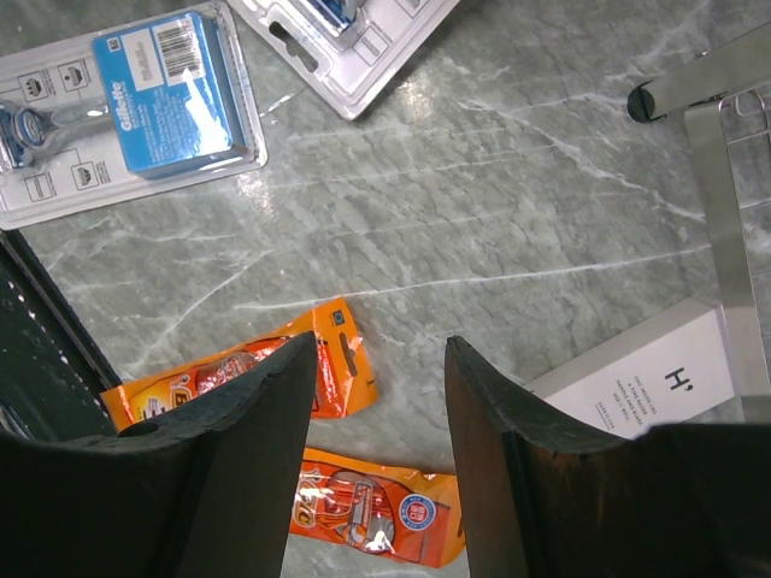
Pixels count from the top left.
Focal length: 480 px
| the orange snack packet at (398, 514) sideways distance from gripper | Right 0.8 centimeters. |
| approach-axis distance from the gripper tips to the orange snack packet at (398, 514) | 0.6 centimeters. |
